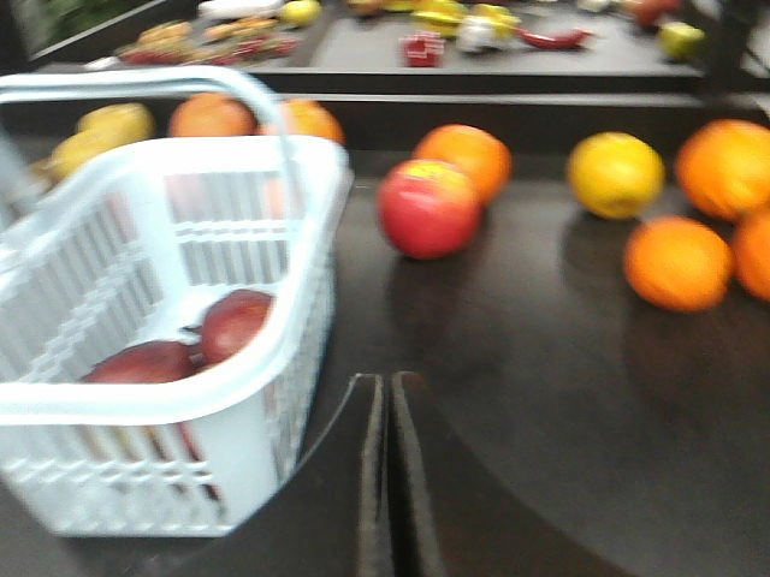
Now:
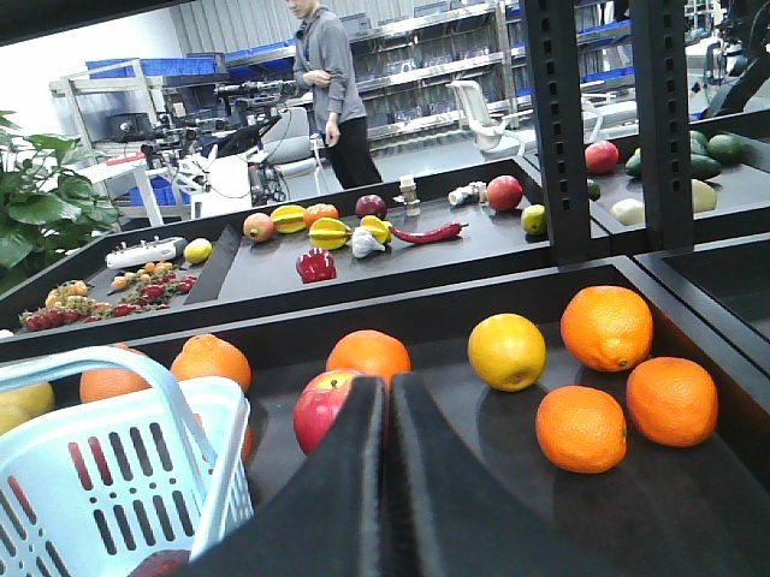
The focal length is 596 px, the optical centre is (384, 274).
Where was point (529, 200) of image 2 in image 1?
[676, 17]
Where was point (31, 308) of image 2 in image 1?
[126, 44]
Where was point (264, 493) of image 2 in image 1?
[339, 262]
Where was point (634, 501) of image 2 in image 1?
[712, 346]
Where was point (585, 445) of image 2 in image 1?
[678, 281]
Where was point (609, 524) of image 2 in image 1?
[679, 360]
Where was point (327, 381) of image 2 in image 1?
[419, 169]
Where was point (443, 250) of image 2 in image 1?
[565, 59]
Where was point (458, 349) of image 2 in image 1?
[558, 166]
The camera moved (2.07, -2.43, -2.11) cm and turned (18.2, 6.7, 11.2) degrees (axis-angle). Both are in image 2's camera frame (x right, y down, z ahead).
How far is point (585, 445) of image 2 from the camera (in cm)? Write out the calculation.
Same point in image 1: (678, 281)
Lens distortion: small
Corrected for the turn = (678, 281) rotated by (-18.2, -6.7, -11.2) degrees = (620, 420)
Disparity in x = 620 − 585 = 35 px
Pixels from centre = 620 − 384 = 236 px
Depth = (focal length × move right − pixels from centre × move ahead) / disparity = (596 × 2.07 − 236 × (-2.11)) / 35 = (1233.72 − (-497.96)) / 35 = 1731.68 / 35 = 49.5 cm
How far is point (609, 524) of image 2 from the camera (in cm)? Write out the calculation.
Same point in image 1: (679, 360)
Lens distortion: small
Corrected for the turn = (679, 360) rotated by (-18.2, -6.7, -11.2) degrees = (647, 501)
Disparity in x = 647 − 609 = 38 px
Pixels from centre = 647 − 384 = 263 px
Depth = (focal length × move right − pixels from centre × move ahead) / disparity = (596 × 2.07 − 263 × (-2.11)) / 38 = (1233.72 − (-554.93)) / 38 = 1788.65 / 38 = 47.1 cm
